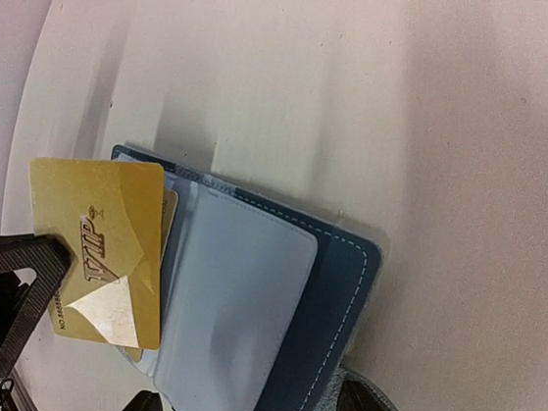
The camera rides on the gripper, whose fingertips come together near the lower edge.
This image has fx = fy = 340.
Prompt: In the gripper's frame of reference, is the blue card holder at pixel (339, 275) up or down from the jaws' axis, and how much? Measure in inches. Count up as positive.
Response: +1.5

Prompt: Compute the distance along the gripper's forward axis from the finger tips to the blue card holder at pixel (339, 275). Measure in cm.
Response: 1.5

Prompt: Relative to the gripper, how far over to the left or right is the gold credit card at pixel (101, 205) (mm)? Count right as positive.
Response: -53

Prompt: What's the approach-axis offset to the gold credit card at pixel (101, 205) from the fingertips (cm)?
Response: 5.2

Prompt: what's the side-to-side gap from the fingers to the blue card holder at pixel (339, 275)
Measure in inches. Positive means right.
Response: +1.1

